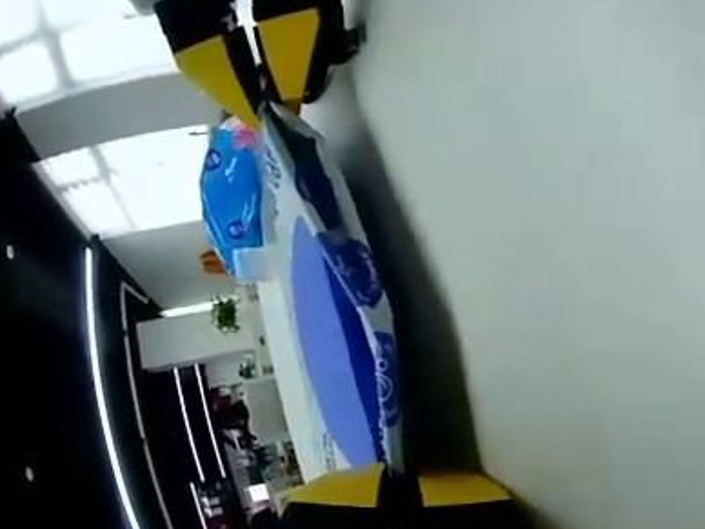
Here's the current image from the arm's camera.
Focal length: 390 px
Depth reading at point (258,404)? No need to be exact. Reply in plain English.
Looks like 2.6 m.

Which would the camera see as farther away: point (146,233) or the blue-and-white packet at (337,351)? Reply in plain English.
point (146,233)

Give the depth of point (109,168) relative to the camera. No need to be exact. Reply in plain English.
Roughly 3.2 m from the viewpoint.

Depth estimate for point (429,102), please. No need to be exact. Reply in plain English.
It's 0.1 m away.

